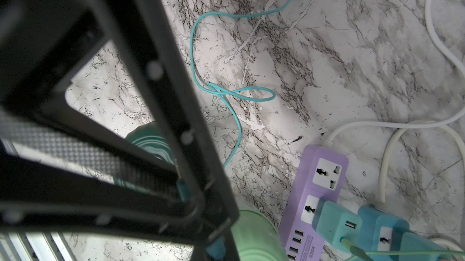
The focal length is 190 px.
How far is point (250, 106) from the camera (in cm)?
29.3
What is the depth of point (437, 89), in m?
0.307
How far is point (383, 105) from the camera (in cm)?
30.2
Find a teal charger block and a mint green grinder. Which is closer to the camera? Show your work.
Teal charger block: at (339, 223), depth ≈ 21.3 cm
Mint green grinder: at (262, 255), depth ≈ 17.2 cm
Compare the depths: 17.2 < 21.3
Closer to the camera: mint green grinder
